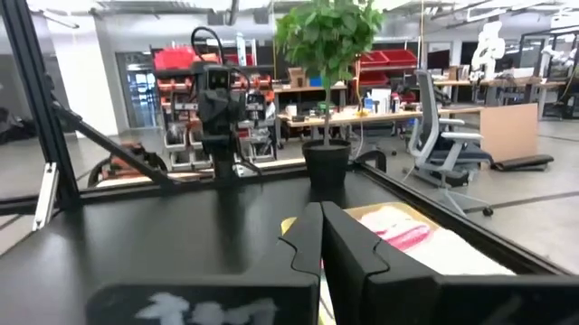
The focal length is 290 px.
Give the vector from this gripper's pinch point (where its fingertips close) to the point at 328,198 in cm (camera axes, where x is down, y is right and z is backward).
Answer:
(5.2, 7.1, -51.7)

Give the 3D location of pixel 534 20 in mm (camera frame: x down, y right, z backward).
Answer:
(-2229, 3749, -4477)

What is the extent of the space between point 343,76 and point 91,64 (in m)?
5.353

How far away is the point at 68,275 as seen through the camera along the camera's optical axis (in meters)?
0.407

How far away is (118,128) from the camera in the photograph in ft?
15.872

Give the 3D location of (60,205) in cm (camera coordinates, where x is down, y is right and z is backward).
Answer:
(8.9, -50.7, -64.1)

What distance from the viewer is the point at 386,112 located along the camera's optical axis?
2300 mm

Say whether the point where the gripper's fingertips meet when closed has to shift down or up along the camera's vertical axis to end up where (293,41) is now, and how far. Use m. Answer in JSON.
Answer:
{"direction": "up", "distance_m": 0.267}

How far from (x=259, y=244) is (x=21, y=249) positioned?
40.1 centimetres

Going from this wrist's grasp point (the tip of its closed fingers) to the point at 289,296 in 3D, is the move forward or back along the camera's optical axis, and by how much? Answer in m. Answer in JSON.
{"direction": "back", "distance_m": 0.075}

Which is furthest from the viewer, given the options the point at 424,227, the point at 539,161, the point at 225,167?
the point at 539,161

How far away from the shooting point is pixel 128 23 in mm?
4627

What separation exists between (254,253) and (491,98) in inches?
147.87

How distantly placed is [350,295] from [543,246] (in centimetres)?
227.2

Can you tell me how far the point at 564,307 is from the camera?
0.116 feet

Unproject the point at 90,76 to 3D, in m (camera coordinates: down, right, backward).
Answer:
(-1.419, -3.187, -4.646)

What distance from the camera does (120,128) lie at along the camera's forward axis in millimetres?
4846

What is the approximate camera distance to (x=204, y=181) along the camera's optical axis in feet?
2.377

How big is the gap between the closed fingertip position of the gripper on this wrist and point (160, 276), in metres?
0.366

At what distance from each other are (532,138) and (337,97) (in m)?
2.144

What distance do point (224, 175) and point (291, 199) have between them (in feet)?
0.676

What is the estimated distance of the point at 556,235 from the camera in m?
1.821

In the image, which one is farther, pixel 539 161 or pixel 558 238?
pixel 539 161

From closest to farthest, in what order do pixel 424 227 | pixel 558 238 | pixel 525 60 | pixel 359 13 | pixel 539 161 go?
pixel 424 227 < pixel 359 13 < pixel 558 238 < pixel 539 161 < pixel 525 60

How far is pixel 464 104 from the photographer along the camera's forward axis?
3.267m

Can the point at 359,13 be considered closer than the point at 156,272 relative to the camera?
No

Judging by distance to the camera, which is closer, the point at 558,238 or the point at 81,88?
the point at 558,238
